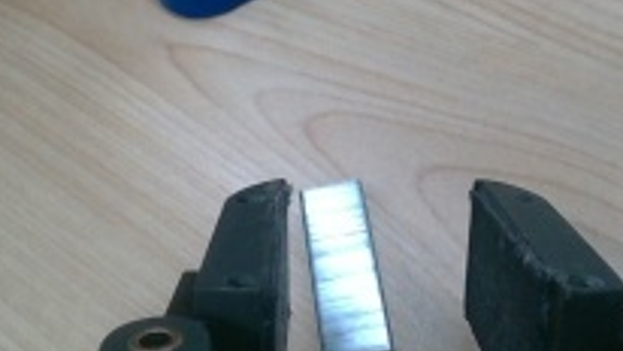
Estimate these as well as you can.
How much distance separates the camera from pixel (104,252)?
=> Maybe 0.144 m.
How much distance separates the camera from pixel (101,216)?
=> Maybe 0.150 m.
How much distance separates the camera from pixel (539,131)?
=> Maybe 0.140 m.
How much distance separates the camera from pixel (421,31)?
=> Maybe 0.161 m.
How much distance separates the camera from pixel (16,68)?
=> Maybe 0.181 m.
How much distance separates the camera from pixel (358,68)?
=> Maybe 0.159 m.
